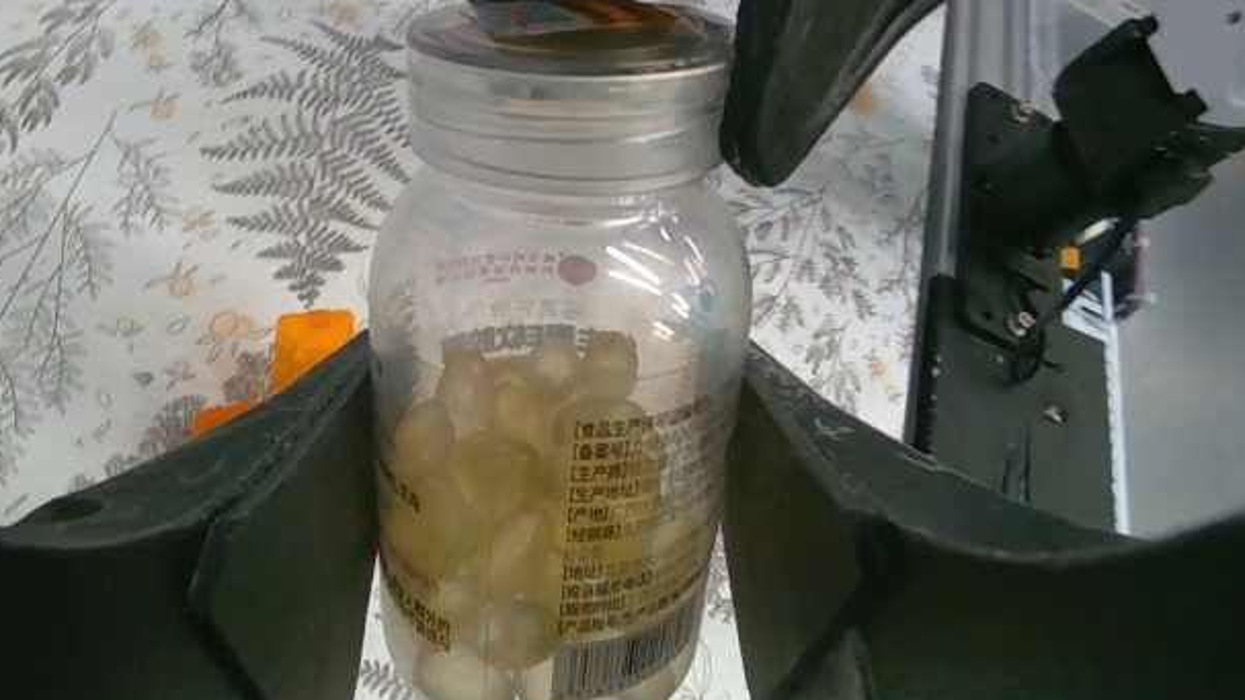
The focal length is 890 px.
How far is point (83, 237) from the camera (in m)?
0.363
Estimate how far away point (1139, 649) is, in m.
0.044
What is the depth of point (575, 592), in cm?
10.7
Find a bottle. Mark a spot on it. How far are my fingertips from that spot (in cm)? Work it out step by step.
Where the fingertips would meet: at (551, 350), depth: about 14.9 cm
Bottle: at (556, 296), depth: about 10.0 cm
Forward = object depth - fingertip depth = 10.0 - 14.9 = -4.9 cm
Right of the fingertips: about 0.1 cm
Down from the fingertips: about -1.2 cm
Straight-line distance = sqrt(forward^2 + right^2 + down^2) = sqrt((-4.9)^2 + 0.1^2 + (-1.2)^2) = 5.0 cm
